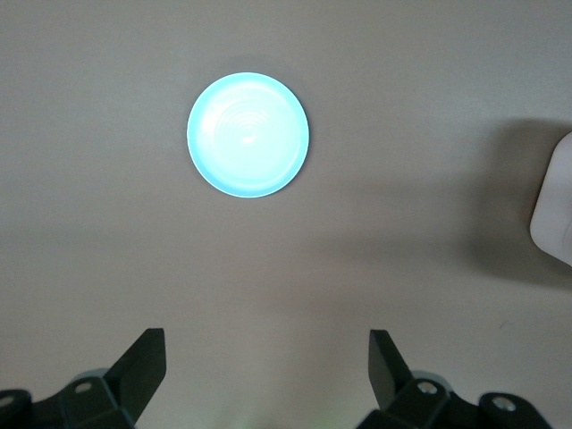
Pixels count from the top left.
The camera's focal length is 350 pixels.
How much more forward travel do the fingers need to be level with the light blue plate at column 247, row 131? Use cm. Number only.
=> 39.0
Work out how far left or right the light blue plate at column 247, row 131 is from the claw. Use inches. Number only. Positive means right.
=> -2.2
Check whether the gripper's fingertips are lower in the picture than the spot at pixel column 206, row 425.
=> no
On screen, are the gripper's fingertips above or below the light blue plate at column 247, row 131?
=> below
